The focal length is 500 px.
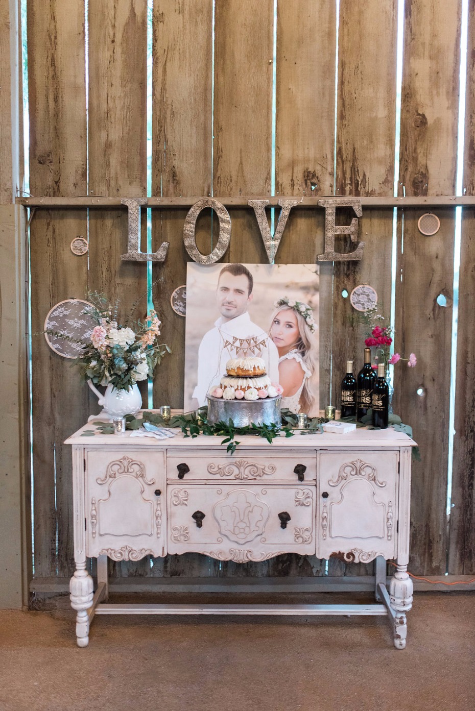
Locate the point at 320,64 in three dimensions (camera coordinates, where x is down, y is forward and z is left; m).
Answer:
(-1.50, 2.57, -0.43)

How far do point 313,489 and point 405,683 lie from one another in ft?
2.75

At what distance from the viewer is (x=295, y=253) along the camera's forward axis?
263 centimetres

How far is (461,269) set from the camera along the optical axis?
8.70 feet

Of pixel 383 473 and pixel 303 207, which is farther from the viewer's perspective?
pixel 303 207

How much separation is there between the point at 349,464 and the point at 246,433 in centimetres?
46

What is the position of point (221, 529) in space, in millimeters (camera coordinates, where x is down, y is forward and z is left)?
(756, 2176, 70)

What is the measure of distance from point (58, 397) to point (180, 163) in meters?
1.39

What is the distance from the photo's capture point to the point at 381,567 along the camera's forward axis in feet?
8.61

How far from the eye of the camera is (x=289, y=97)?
102 inches

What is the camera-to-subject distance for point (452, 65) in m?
2.58

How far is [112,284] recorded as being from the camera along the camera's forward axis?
104 inches

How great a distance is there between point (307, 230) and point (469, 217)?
852 millimetres

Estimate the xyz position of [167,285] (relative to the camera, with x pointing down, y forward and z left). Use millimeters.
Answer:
(-372, 2646, 368)

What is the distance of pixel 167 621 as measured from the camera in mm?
2465

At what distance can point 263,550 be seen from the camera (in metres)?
2.19

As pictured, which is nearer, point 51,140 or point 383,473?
point 383,473

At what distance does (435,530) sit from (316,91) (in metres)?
2.40

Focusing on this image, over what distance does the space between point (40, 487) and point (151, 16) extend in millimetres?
2530

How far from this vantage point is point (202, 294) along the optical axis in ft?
8.57

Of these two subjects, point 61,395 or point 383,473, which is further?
point 61,395
